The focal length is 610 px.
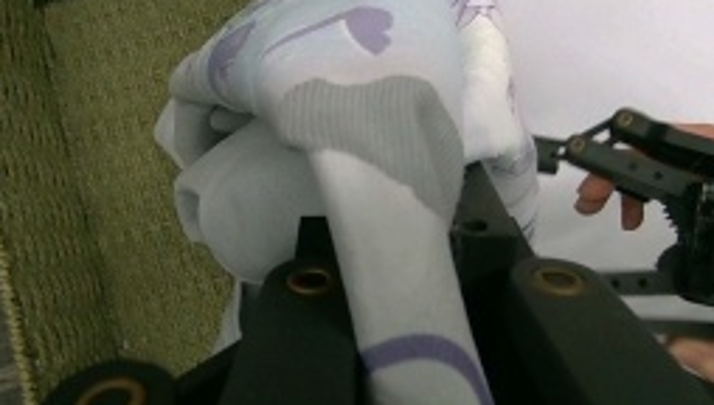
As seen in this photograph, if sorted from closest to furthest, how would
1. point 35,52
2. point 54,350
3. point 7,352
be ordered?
point 54,350 < point 35,52 < point 7,352

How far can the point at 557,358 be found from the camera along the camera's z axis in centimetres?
6.4

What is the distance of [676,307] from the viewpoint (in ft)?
0.831

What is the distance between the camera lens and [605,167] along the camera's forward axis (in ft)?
0.860

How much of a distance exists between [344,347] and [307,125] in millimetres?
27

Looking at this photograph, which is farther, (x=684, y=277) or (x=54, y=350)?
(x=54, y=350)

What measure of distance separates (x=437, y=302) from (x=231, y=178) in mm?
61

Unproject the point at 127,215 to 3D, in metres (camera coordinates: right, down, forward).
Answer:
(-0.158, 0.008, 0.416)

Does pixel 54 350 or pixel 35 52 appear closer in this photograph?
pixel 54 350

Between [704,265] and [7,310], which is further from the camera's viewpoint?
[7,310]

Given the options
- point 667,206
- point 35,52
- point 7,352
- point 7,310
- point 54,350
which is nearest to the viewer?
point 667,206

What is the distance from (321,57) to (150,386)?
0.142 ft

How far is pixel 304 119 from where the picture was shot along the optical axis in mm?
75

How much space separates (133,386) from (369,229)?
0.099ft

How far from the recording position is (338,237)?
0.241 ft

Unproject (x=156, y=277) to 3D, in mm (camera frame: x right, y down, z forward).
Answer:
(-137, 50, 416)

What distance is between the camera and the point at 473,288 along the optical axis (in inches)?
3.38

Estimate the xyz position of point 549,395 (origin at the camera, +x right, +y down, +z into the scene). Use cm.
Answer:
(2.0, 2.0, 6.5)

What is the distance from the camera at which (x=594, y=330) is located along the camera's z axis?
6.9 centimetres

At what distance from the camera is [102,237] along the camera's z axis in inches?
16.39

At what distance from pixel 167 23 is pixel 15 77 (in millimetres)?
105

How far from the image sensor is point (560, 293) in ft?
0.248

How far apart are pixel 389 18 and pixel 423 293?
0.124 ft
